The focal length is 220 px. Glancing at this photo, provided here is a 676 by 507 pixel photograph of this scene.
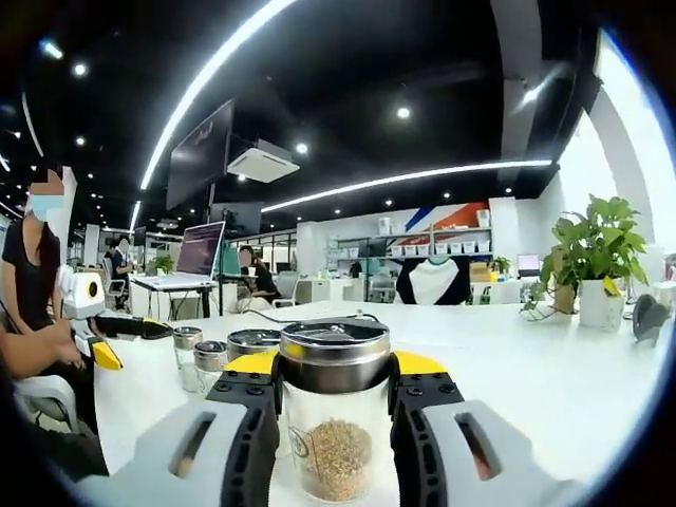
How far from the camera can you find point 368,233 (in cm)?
575.8

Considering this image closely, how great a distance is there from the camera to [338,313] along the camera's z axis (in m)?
0.89

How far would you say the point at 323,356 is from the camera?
81 millimetres

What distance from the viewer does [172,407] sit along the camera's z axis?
0.17 metres

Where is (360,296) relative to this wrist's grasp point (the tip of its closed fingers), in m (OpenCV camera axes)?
(0.491, 0.795, 4.221)

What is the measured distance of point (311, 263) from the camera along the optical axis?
5.88m

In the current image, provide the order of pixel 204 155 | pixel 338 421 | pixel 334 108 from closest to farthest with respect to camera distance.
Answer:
pixel 338 421 < pixel 204 155 < pixel 334 108

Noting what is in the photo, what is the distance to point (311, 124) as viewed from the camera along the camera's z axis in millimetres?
2896

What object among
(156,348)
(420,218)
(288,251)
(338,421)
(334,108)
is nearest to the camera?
(338,421)

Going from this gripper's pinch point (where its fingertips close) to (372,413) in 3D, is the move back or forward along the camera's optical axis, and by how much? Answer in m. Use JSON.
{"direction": "back", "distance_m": 0.045}

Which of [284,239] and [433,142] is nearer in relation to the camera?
[433,142]

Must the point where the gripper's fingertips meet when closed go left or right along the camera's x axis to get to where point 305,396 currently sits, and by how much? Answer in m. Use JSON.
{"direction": "left", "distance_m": 0.024}

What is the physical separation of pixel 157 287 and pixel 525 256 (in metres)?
3.47

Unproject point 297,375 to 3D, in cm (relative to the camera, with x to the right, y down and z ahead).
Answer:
(-1.6, 5.2, 8.4)

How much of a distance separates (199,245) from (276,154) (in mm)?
2534

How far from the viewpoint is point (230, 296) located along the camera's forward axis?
2.15 m

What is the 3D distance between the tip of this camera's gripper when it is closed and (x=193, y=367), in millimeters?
237

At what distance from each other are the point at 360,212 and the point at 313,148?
9.293 ft

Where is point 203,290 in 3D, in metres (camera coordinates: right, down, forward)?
(-0.572, 0.164, 0.840)

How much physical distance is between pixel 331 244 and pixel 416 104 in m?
4.28

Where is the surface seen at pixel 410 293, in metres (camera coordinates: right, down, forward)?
(0.427, 0.227, 1.210)

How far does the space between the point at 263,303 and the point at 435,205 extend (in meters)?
4.54

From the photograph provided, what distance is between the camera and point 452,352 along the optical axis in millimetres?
387

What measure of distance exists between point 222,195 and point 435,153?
464.0 centimetres

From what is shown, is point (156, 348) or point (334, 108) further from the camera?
point (334, 108)

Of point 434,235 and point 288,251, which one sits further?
point 288,251

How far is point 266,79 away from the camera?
1952mm
